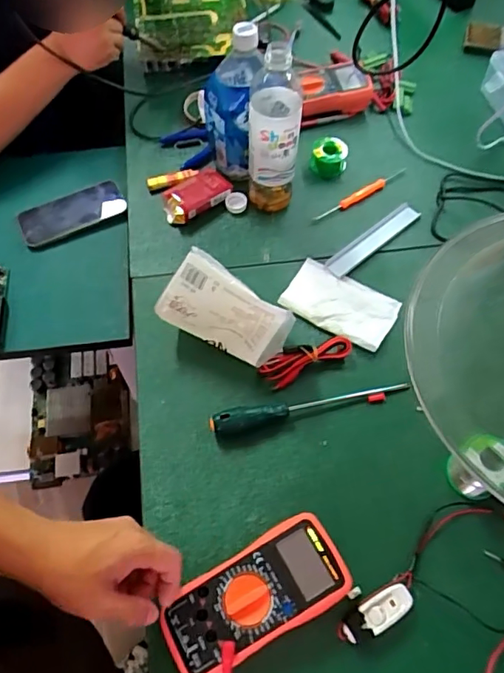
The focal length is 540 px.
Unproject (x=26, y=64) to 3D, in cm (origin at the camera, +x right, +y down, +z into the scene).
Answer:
(-32.3, -39.0, 77.0)

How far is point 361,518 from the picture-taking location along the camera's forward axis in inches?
22.08

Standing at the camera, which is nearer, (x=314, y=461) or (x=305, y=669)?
(x=305, y=669)

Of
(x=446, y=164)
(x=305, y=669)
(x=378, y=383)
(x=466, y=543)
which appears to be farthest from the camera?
(x=446, y=164)

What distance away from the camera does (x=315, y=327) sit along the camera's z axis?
66.8cm

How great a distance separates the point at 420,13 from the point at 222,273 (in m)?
0.779

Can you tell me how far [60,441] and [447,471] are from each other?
879 mm

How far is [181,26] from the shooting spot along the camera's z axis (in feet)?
3.007

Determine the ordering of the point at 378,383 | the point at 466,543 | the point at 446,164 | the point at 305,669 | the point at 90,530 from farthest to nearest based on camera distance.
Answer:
the point at 446,164
the point at 378,383
the point at 466,543
the point at 305,669
the point at 90,530

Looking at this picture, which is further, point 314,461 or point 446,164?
point 446,164

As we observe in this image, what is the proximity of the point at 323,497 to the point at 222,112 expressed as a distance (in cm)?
48.5

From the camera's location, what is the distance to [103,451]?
3.800 feet

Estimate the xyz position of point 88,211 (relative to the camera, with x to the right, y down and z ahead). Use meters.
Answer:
(-0.234, -0.178, 0.767)

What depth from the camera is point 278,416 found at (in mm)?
605

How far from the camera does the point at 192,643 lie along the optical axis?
1.572 ft

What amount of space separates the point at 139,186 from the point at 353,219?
1.020 ft

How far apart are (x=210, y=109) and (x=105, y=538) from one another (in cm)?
54.2

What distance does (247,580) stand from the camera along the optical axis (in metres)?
0.497

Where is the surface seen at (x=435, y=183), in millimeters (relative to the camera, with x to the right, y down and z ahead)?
(267, -223, 780)

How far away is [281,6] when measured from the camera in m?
1.023

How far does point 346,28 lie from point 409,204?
1.514ft

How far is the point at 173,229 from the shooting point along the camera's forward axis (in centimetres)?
74.4

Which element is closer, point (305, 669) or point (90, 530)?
point (90, 530)
